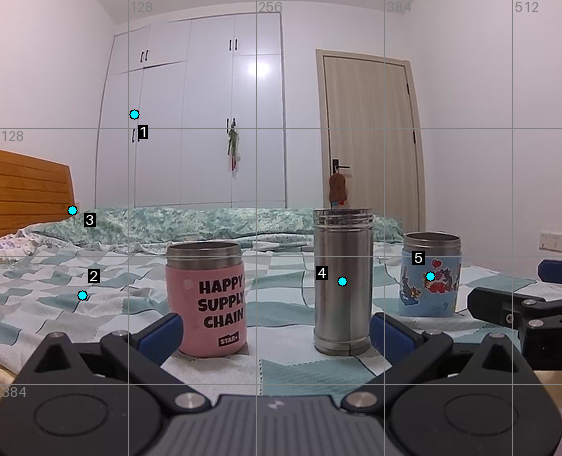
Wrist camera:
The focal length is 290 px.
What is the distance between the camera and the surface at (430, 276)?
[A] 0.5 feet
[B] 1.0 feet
[B] 1.0 feet
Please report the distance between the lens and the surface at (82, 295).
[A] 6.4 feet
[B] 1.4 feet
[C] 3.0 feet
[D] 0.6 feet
[B] 1.4 feet
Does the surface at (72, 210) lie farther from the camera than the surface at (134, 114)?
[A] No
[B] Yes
[A] No
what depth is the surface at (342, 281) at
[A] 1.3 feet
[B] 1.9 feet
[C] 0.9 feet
[C] 0.9 feet
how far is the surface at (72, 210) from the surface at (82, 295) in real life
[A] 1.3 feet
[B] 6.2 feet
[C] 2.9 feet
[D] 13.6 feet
[B] 6.2 feet
